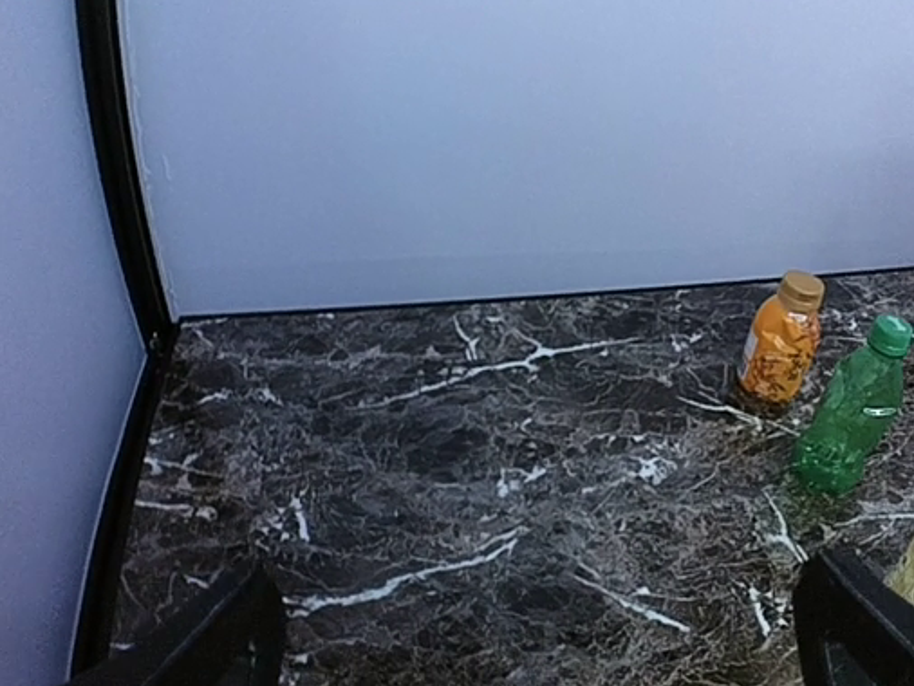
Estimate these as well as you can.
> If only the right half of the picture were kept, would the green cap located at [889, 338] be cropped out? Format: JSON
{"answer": "no"}
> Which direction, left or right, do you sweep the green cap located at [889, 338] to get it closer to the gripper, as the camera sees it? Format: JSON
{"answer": "left"}
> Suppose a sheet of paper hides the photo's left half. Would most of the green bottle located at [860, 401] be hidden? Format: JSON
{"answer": "no"}
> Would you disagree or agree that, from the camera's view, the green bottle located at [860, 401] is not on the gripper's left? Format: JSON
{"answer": "agree"}
